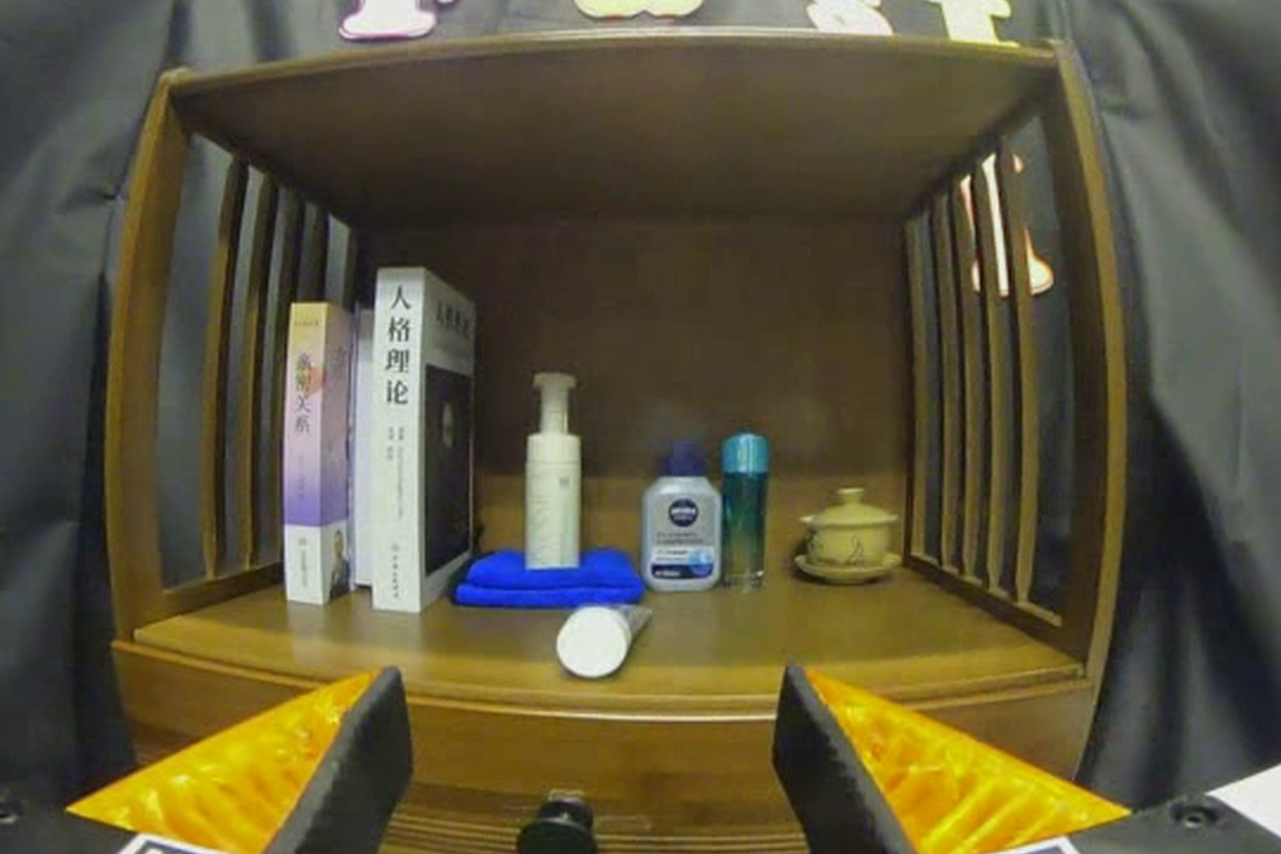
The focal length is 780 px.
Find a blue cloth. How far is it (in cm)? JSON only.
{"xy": [496, 584], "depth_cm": 53.2}
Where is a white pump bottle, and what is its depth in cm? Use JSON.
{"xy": [551, 447], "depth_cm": 60.7}
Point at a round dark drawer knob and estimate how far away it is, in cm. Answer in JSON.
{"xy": [561, 833], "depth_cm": 30.4}
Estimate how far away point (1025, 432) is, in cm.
44.4
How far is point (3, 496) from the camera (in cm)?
74.0
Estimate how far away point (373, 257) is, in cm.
74.7
